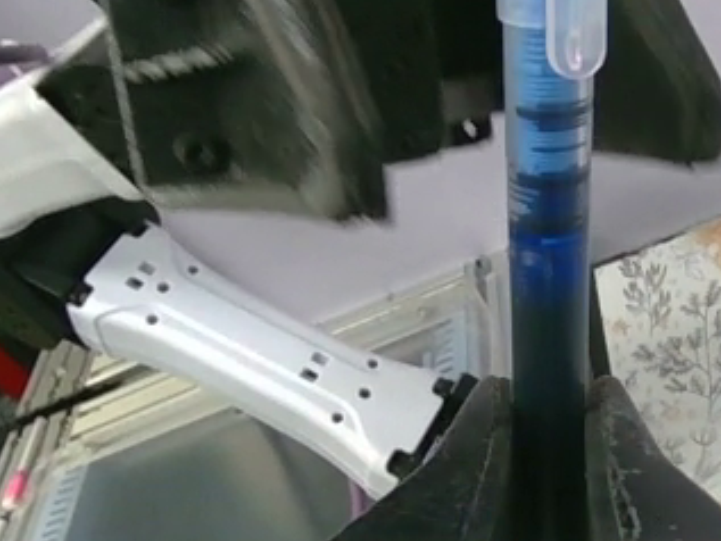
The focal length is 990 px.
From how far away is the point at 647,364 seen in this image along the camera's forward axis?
0.652 meters

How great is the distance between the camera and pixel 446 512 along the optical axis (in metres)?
0.091

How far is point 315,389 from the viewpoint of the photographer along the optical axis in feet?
1.658

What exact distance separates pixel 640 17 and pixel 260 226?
0.706 metres

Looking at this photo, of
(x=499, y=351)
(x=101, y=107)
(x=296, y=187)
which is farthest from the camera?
(x=499, y=351)

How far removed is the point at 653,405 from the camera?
0.628m

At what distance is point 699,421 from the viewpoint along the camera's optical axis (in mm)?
593

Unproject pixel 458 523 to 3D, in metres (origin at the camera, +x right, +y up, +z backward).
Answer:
(0.009, -0.023, -0.088)

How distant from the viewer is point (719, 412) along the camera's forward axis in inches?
23.27

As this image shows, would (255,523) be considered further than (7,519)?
No

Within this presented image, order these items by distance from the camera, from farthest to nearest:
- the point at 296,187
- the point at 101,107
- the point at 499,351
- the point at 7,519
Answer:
the point at 7,519, the point at 499,351, the point at 101,107, the point at 296,187

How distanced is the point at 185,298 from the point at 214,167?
1.181 feet

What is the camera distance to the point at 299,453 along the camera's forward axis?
2.576ft

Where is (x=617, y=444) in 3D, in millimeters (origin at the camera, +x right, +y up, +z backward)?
(29, -19, -106)

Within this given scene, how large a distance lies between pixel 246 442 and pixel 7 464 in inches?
11.68

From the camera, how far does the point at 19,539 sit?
0.904 metres

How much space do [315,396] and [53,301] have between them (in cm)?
13.8

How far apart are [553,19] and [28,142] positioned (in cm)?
36.1

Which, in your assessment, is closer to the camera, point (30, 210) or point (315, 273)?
point (30, 210)

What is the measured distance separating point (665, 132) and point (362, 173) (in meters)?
0.048

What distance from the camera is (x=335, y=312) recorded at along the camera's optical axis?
0.889m

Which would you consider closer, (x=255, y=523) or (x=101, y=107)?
(x=101, y=107)

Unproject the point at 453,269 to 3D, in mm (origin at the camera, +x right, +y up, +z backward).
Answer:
(82, 1, -843)
